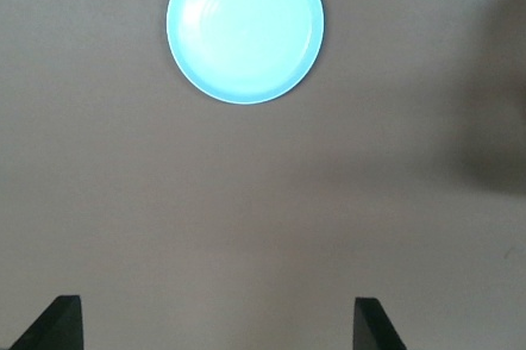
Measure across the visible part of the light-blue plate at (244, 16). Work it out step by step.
Real size ≈ 18.5 cm
Opposite edges: (167, 22), (323, 22)
Size in pixels = 323 − 167 = 156 px
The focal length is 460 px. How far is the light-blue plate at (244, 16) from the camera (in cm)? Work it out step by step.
Distance from the camera = focal length × real size ÷ size in pixels = 460 × 18.5 ÷ 156 = 54.6 cm
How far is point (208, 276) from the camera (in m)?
0.64
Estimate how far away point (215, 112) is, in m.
0.59
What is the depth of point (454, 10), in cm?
54.4
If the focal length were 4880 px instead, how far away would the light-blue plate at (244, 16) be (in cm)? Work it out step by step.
Distance from the camera = focal length × real size ÷ size in pixels = 4880 × 18.5 ÷ 156 = 578.7 cm
